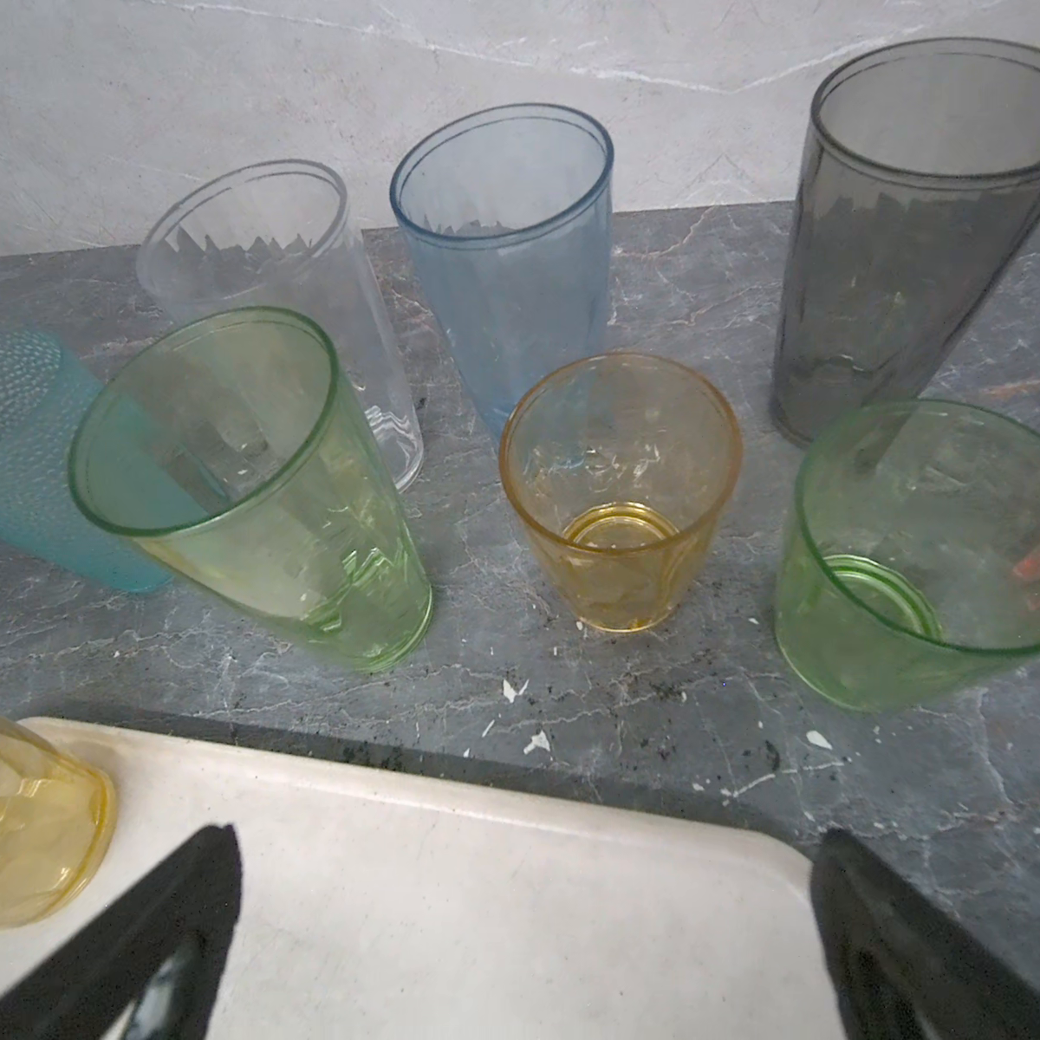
If this photo were printed on thin paper and viewed from the back against a light, which side would the short green tumbler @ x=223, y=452 be on, left or right?
1. right
2. left
Answer: 1.
Suppose a robot drags the short green tumbler a little to the left. Relative to the image, is that away from the centre or toward the centre?
1. toward the centre
2. away from the centre
Answer: 2.
